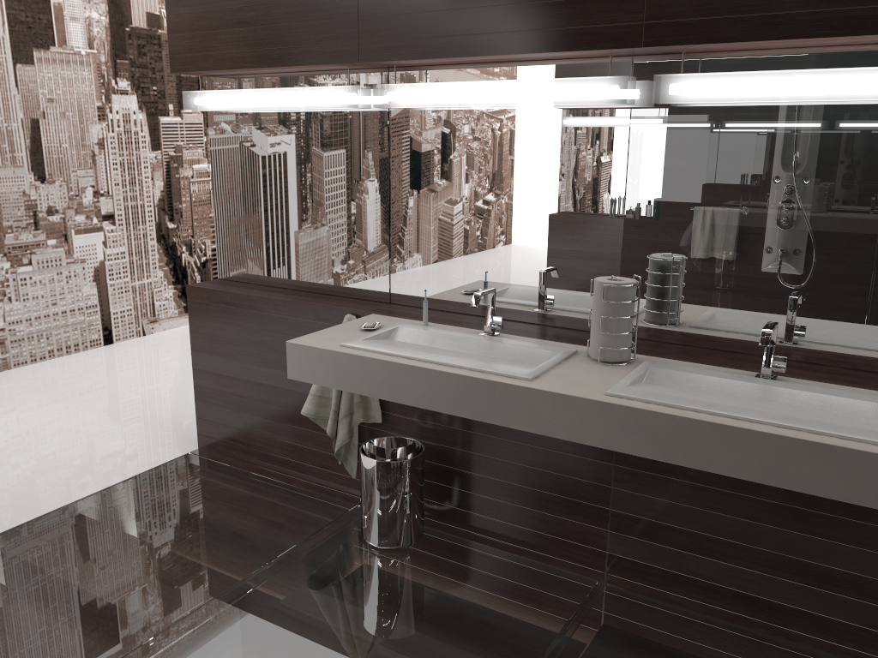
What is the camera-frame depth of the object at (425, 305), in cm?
274.6
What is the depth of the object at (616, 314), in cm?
232.2
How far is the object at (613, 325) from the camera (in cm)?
232.4
